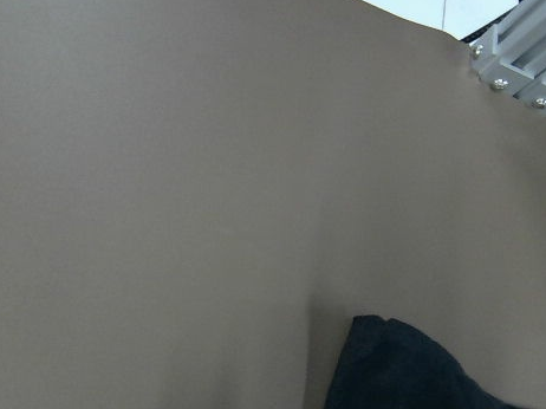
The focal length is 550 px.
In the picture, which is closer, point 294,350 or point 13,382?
point 13,382

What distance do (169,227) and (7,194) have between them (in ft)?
0.228

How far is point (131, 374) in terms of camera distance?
0.738ft

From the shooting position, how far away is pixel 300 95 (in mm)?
305

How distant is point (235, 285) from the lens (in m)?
0.254

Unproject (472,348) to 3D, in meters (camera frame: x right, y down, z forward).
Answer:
(0.104, 0.075, 0.285)

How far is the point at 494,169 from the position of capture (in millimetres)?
333

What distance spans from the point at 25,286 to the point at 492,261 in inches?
9.48

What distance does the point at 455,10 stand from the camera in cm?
48.7

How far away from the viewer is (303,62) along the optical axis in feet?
1.031

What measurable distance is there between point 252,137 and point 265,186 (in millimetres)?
27

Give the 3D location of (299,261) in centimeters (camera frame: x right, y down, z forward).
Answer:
(1.3, 2.8, 26.9)

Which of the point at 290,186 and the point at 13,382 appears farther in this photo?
the point at 290,186

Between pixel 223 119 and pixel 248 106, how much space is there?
0.017 meters

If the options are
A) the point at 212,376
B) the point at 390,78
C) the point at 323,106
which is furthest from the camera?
the point at 390,78

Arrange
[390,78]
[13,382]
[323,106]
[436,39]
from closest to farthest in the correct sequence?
1. [13,382]
2. [323,106]
3. [390,78]
4. [436,39]

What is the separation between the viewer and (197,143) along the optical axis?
0.274m

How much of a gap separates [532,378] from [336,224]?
13.6 centimetres

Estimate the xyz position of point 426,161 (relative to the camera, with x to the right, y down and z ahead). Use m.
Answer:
(0.088, -0.025, 0.318)

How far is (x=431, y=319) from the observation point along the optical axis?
0.283 metres

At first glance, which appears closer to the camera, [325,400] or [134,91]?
[325,400]

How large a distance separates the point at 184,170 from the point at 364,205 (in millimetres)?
97

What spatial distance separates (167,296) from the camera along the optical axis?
0.793 feet
